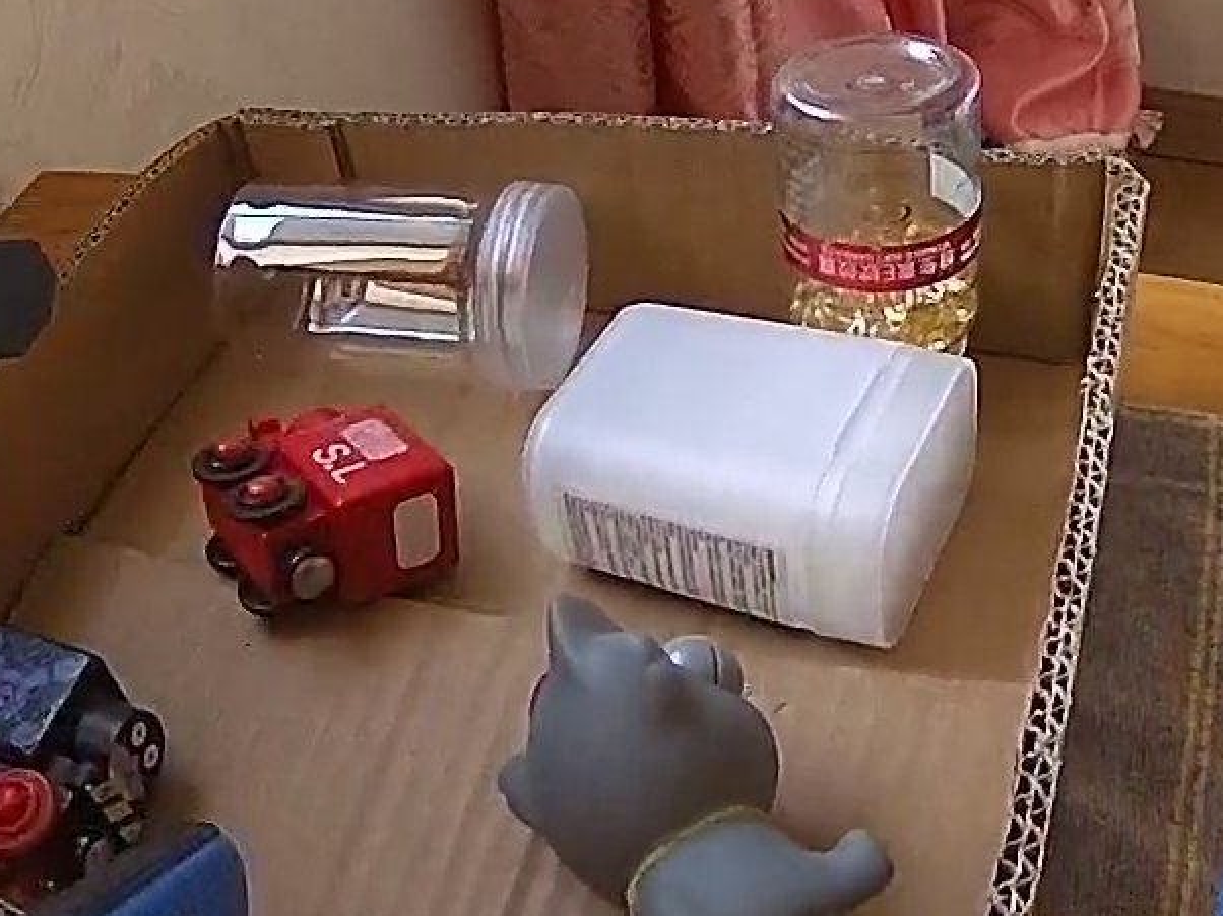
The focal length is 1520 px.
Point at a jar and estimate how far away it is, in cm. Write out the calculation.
Pixel: (872, 116)
Opposite edges: (875, 37), (875, 336)
Apparent size = 336 - 37 = 299 px
Actual size ~ 6.7 cm
Depth = focal length * actual size / apparent size = 1520 * 6.7 / 299 = 34.1 cm
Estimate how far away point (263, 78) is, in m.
0.710
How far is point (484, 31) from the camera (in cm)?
93.2
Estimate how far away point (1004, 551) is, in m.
0.338
